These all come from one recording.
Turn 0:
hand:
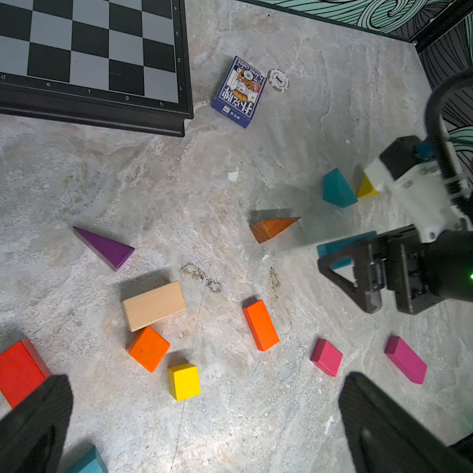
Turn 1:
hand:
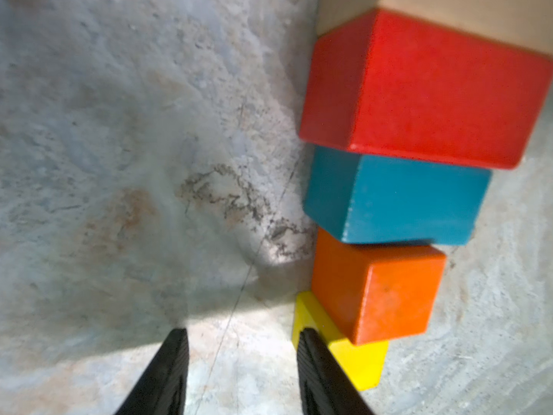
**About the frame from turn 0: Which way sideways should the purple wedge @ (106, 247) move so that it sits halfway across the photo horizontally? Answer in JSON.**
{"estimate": "right"}

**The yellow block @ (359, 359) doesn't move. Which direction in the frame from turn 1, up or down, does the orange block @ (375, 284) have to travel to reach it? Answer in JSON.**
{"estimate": "down"}

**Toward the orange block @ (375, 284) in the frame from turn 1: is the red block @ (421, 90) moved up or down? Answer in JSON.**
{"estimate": "down"}

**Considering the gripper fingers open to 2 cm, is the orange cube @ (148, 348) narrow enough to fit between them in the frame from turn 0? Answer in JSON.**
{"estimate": false}

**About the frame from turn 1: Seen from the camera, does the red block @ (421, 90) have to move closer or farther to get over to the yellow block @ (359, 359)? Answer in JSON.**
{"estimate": "farther"}

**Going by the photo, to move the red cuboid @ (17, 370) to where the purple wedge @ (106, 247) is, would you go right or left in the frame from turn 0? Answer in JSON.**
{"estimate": "right"}

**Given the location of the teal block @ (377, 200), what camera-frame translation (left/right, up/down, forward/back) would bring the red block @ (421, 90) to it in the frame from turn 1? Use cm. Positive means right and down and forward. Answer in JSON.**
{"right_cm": -0.5, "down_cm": 2.5, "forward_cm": 1.1}

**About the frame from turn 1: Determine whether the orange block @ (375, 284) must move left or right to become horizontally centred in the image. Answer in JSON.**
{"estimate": "left"}

